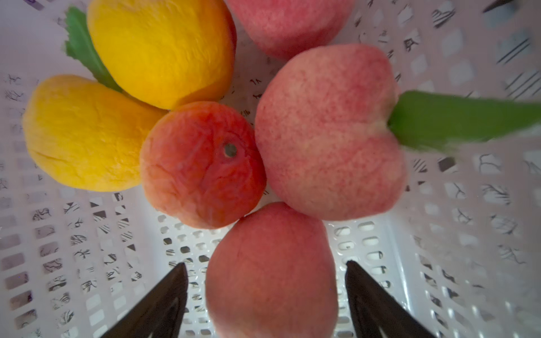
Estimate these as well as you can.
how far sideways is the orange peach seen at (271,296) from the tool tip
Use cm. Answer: 0.2 centimetres right
